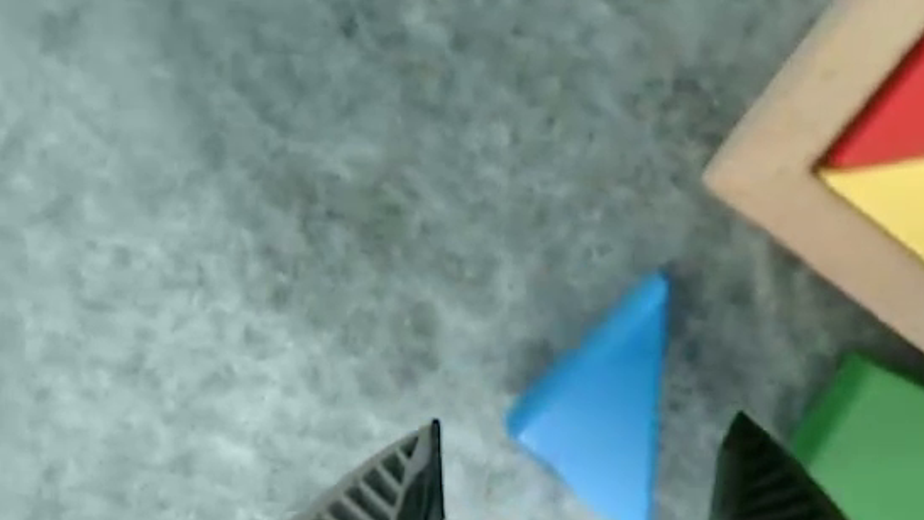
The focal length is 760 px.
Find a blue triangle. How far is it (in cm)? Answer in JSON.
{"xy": [608, 402], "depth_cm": 12.2}
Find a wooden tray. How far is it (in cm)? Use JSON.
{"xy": [799, 197], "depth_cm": 10.8}
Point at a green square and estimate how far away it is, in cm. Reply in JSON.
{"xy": [906, 476], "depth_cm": 12.4}
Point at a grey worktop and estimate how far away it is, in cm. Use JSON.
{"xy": [188, 163], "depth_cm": 11.8}
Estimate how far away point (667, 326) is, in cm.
12.5
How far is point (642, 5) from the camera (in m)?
0.108
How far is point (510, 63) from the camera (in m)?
0.111
